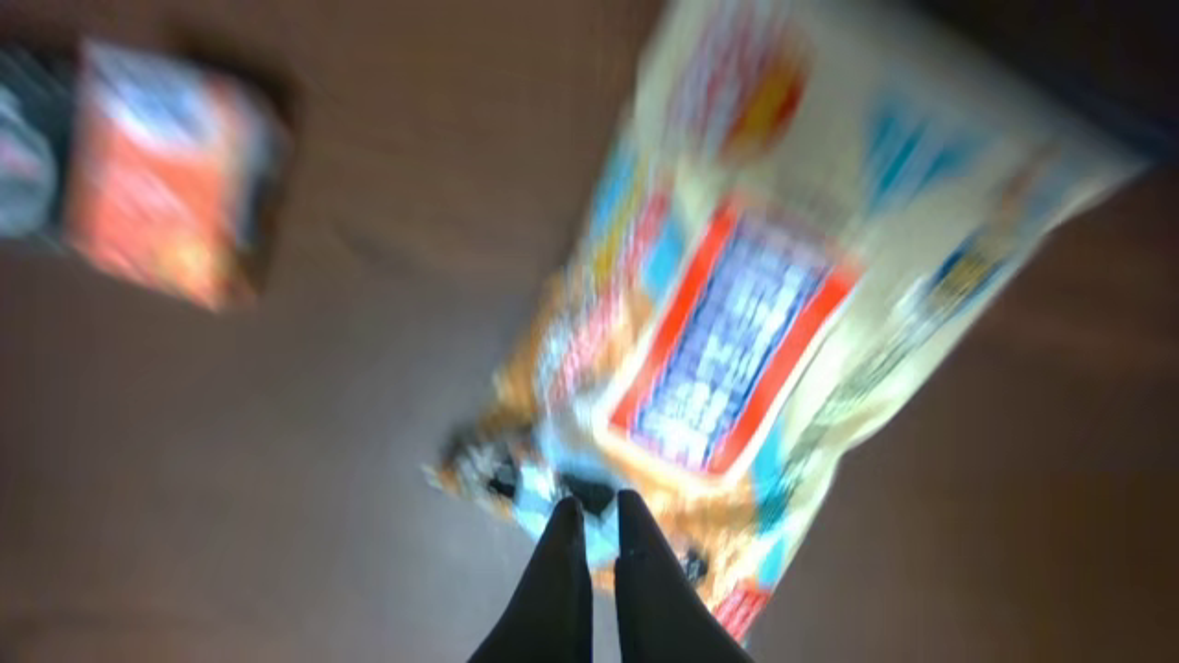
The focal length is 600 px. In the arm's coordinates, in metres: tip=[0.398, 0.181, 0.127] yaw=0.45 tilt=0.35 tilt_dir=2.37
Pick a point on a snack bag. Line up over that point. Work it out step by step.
Snack bag: pixel (844, 175)
Going straight down, the gripper lands at: (625, 395)
Gap right in the image ≈ 0.068 m
Gap up in the image ≈ 0.075 m
Image right, in the arm's axes = (cos(yaw), sin(yaw)) = (cos(0.45), sin(0.45)) = (0.900, 0.435)
Image up, in the arm's axes = (-sin(yaw), cos(yaw)) = (-0.435, 0.900)
Move = gap right × image right + gap up × image up = 0.068 × (0.900, 0.435) + 0.075 × (-0.435, 0.900) = (0.029, 0.097) m
Goal = tip + move = (0.398, 0.181) + (0.029, 0.097) = (0.427, 0.278) m
Length of the move = √(0.029² + 0.097²) = 0.101 m
Lined up before moving (within 0.02 m)? 0.101 ≥ 0.02, so no
